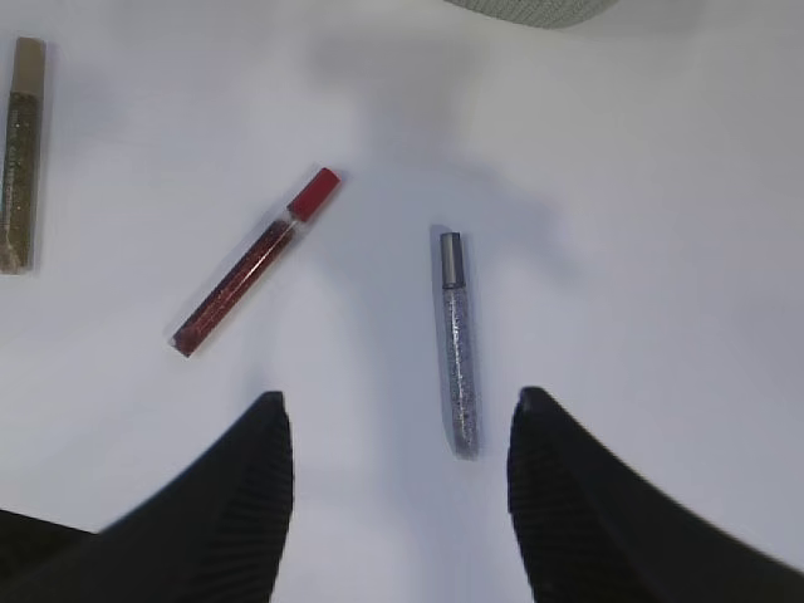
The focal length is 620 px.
Measured sideways from the fingers, the position of the silver glitter glue pen at (456, 342) is 3.7 centimetres right.
The along-axis distance from the fingertips to the silver glitter glue pen at (456, 342) works out to 20.6 centimetres.
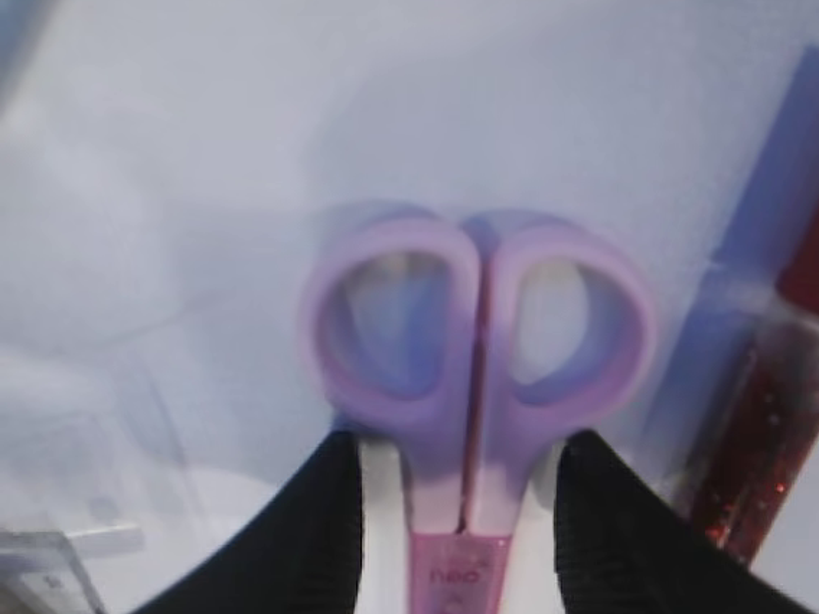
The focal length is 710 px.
Measured sideways from the fingers, the position of the red glitter glue tube at (806, 375) is 5.0 centimetres right.
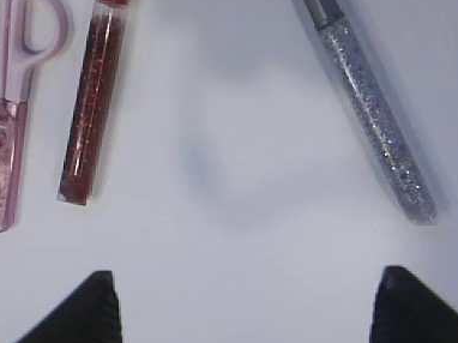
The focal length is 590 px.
Measured sideways from the fingers, the position of the pink scissors at (7, 101) is 11.1 centimetres left.
